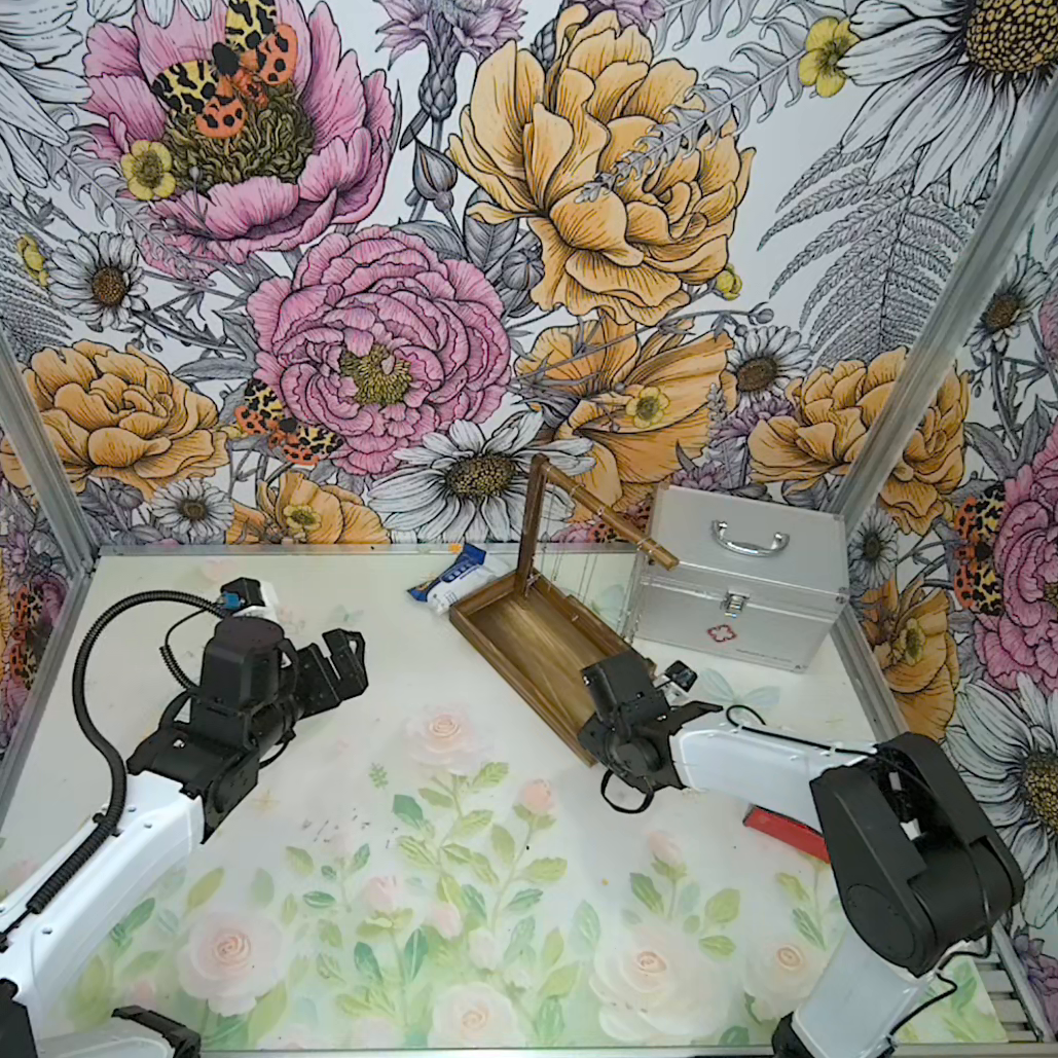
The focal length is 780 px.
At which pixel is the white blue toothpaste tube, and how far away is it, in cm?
(458, 578), 115.8 cm
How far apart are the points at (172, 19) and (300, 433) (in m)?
0.483
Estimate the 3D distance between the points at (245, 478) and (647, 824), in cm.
74.8
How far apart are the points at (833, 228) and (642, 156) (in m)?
0.248
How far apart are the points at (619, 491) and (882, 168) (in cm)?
50.2
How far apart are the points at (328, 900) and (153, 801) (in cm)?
39.0
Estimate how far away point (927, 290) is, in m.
0.958
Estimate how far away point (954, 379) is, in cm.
98.2
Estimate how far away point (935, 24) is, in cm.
75.8
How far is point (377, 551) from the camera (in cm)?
126.8
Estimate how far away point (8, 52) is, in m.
0.769
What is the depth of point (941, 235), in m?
0.910
